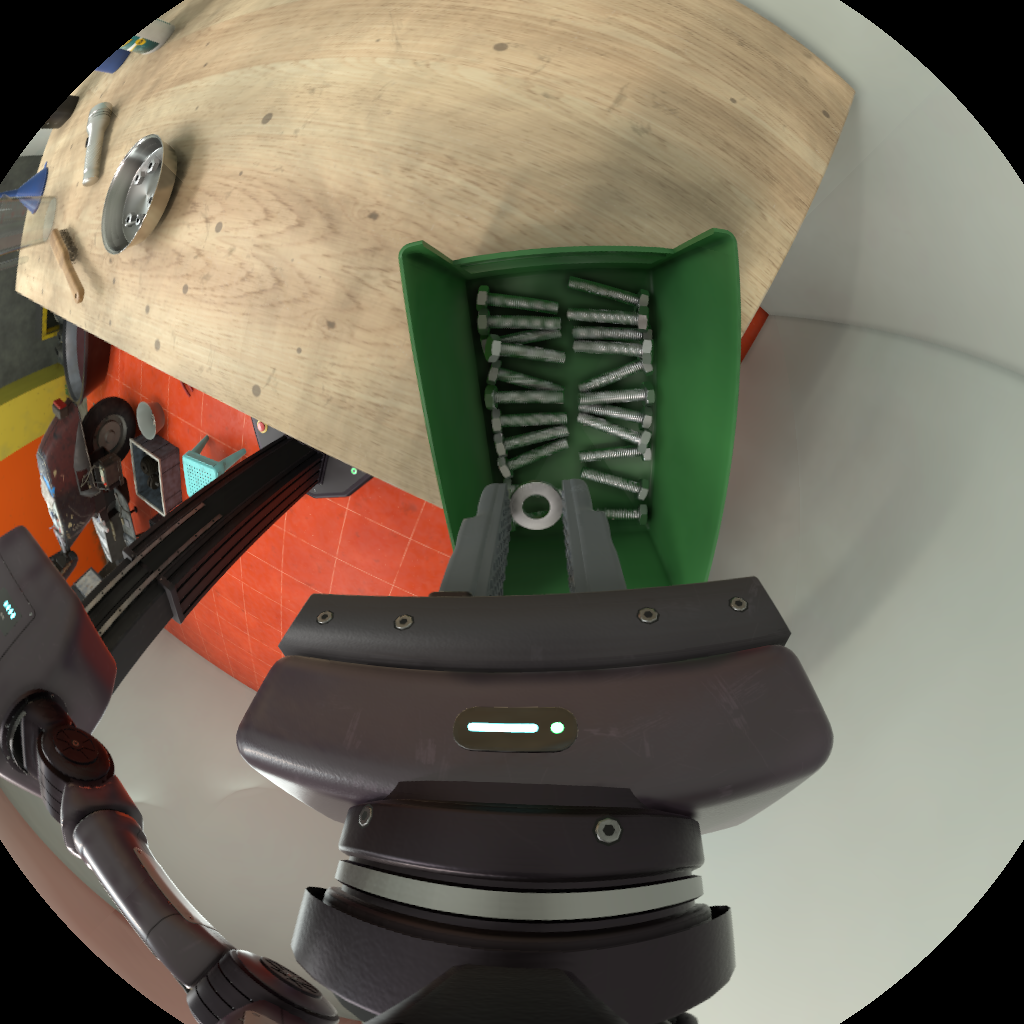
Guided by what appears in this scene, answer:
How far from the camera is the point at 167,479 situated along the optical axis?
131.8 centimetres

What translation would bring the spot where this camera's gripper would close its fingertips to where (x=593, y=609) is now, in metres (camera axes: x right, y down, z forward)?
(0.006, 0.025, -0.092)

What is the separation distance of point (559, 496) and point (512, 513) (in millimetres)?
23

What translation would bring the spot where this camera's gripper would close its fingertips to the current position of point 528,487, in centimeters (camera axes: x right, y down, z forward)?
(-0.4, -0.6, -0.6)

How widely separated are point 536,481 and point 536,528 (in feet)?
0.076

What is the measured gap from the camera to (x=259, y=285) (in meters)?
0.232

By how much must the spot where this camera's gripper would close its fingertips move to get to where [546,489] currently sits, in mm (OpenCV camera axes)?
(4, -5, -6)

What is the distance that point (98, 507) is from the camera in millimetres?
1061

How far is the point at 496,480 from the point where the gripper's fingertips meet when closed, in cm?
15.0

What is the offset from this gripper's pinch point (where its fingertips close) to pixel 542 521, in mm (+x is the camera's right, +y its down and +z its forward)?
(3, 9, 2)

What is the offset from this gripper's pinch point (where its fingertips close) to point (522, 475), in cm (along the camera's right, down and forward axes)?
(-0.2, -2.6, 14.3)

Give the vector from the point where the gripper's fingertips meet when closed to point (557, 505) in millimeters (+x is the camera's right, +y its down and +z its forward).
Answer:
(9, 2, -3)

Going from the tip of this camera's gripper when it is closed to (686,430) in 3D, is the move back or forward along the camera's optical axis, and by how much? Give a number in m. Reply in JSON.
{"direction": "forward", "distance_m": 0.048}

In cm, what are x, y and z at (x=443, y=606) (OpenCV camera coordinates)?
(-1.5, 2.0, 7.7)

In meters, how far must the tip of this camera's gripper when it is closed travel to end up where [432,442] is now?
0.056

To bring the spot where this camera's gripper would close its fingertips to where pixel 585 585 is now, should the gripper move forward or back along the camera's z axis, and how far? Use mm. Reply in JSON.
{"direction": "back", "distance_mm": 66}

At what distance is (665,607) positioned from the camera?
0.069 m

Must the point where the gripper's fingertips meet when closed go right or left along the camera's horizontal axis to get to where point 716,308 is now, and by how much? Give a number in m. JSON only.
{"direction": "right", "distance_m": 0.090}

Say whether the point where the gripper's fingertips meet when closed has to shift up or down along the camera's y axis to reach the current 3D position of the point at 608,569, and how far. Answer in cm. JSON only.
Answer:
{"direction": "down", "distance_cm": 2.1}

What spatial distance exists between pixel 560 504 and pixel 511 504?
2.2cm
